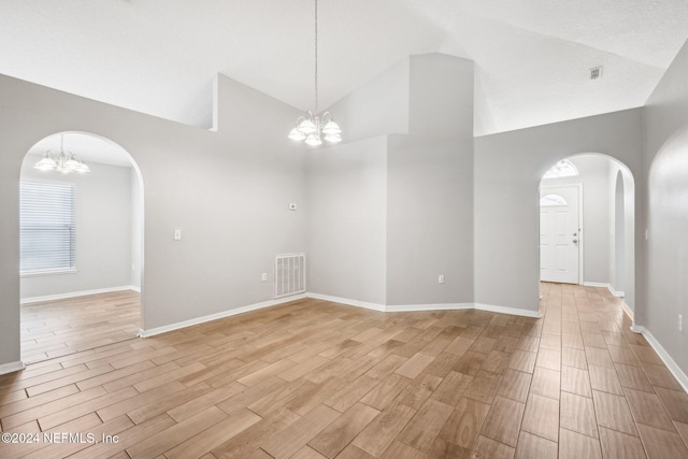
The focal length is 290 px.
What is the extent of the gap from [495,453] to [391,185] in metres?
3.42

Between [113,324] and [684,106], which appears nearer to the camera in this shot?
[684,106]

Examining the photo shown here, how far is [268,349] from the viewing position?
2.99 meters

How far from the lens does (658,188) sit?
9.41 feet

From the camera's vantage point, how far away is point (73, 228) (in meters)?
5.55

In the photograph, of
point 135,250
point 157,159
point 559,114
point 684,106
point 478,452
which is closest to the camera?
point 478,452

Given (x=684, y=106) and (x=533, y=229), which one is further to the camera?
(x=533, y=229)

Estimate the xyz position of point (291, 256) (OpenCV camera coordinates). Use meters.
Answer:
(-0.92, 0.48, 5.07)

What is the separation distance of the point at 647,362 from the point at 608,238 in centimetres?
437

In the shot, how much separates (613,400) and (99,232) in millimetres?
7977

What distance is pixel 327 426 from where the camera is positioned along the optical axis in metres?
1.82

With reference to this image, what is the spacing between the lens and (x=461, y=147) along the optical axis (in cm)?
443

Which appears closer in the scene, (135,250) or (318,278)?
(318,278)

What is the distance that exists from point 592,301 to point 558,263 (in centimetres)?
180

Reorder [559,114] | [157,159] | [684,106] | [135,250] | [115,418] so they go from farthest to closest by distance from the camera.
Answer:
[135,250]
[559,114]
[157,159]
[684,106]
[115,418]

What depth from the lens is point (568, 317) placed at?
406 centimetres

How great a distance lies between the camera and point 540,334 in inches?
134

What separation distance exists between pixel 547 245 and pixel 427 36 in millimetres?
5410

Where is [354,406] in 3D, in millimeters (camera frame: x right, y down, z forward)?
(72, 1246, 2016)

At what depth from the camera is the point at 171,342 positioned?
3.19m

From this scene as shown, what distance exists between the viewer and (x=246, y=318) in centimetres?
404

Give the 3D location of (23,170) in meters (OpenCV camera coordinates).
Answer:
(-5.68, -1.05, 5.08)

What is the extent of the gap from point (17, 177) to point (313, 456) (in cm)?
339
